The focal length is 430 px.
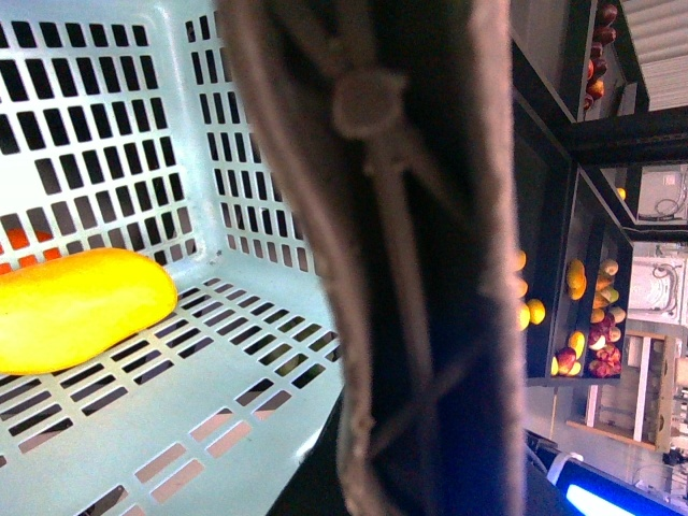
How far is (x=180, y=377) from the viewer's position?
0.254 m

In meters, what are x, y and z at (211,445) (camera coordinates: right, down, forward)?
(-0.064, 0.088, 0.207)

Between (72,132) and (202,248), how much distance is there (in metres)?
0.124

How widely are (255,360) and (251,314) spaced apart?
47 millimetres

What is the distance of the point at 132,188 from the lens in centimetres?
29.7

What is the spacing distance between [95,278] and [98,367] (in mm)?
56

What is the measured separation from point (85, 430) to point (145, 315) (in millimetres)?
77

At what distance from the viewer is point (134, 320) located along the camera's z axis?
0.271 meters

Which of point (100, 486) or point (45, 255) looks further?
point (45, 255)

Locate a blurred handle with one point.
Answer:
(377, 268)

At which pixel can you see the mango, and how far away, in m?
(75, 307), 0.242 m

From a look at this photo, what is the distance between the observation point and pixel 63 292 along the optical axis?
0.786 feet

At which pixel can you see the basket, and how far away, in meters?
(269, 284), 0.329 meters

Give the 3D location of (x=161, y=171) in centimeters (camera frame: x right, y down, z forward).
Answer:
(-13.2, -6.7, 30.9)

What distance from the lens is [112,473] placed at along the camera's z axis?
199 mm

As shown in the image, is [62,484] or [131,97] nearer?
[62,484]

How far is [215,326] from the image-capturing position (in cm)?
29.3

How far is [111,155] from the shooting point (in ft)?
0.935

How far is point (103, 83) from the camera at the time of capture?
0.267m
